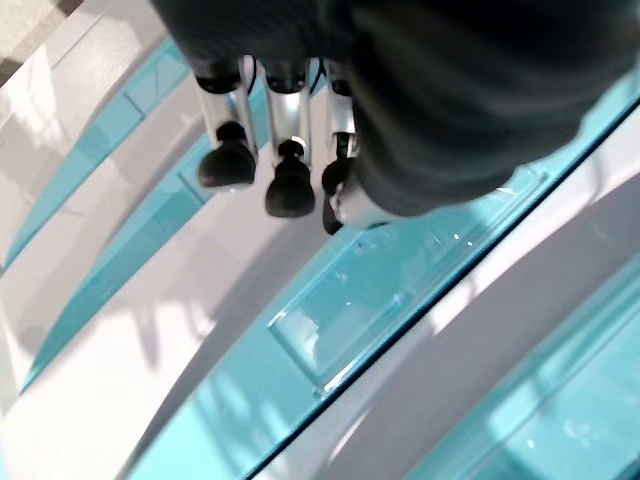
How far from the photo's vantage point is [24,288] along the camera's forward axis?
10.12 inches

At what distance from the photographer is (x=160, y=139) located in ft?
0.811

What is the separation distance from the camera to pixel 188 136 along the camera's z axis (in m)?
0.237

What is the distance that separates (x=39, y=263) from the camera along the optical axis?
0.259 metres
